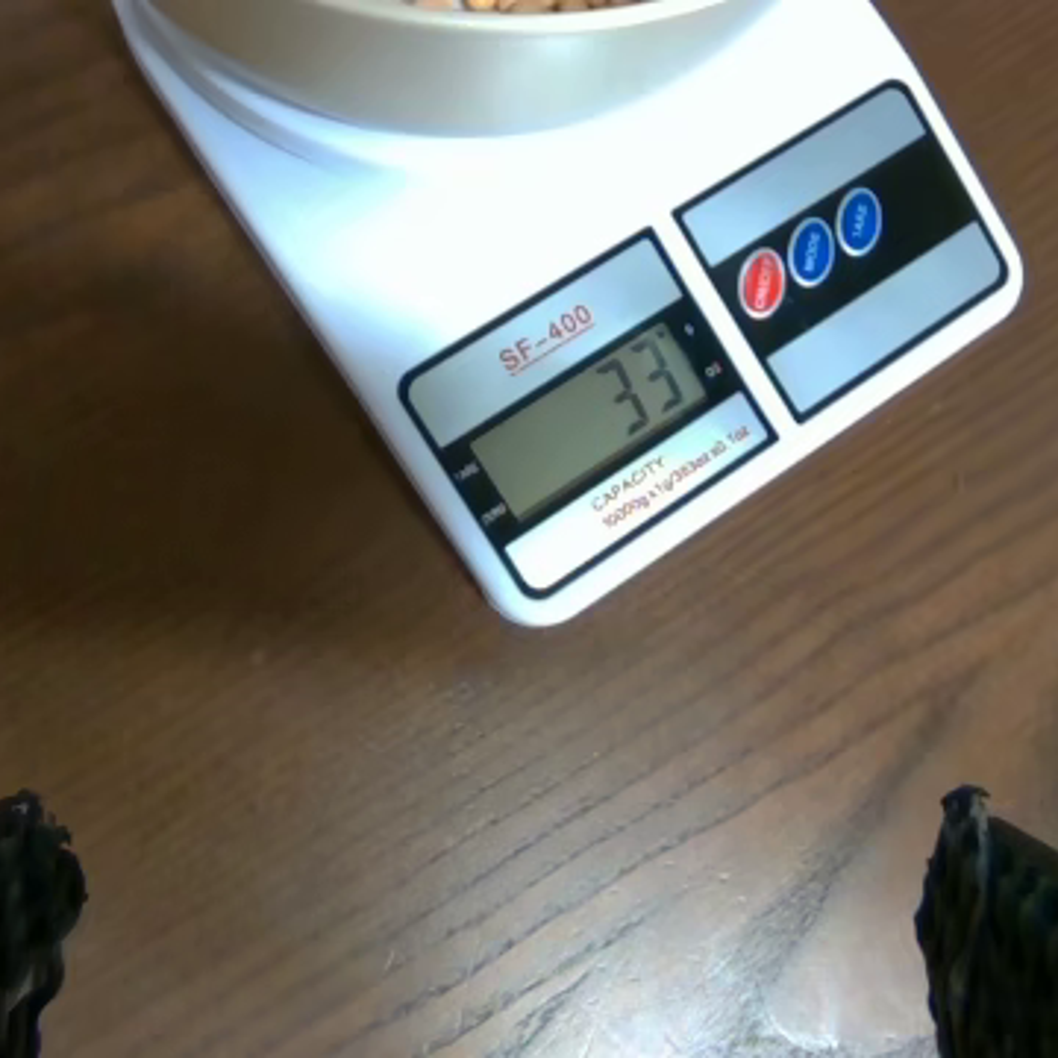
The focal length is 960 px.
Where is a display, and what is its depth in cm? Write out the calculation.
Position in the image: (606, 409)
Endpoints: (494, 480), (685, 359)
Apparent size = √((685 - 494)² + (480 - 359)²) = 226 px
Actual size ≈ 5.1 cm
Distance from the camera = focal length × actual size / apparent size = 960 × 5.1 / 226 = 21.7 cm
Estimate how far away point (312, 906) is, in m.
0.20
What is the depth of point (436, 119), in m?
0.16
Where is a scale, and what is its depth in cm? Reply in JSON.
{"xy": [627, 295], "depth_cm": 20.8}
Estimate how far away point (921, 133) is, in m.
0.22
